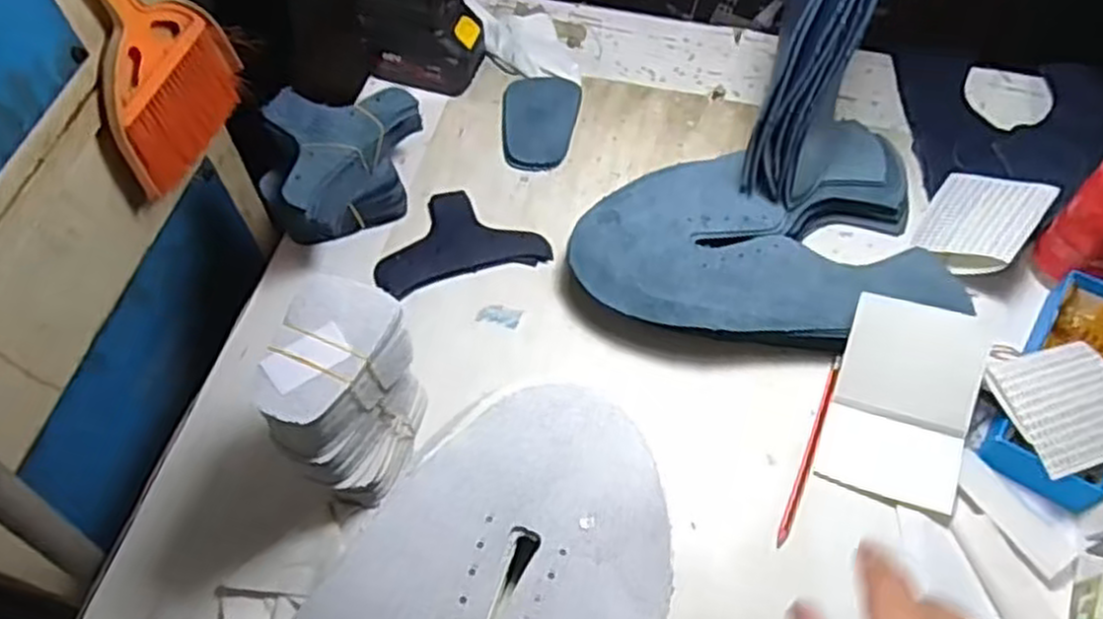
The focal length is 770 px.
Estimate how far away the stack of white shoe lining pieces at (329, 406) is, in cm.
51.6
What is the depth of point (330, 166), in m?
0.60
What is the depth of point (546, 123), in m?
0.73
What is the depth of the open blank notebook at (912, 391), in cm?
58.4
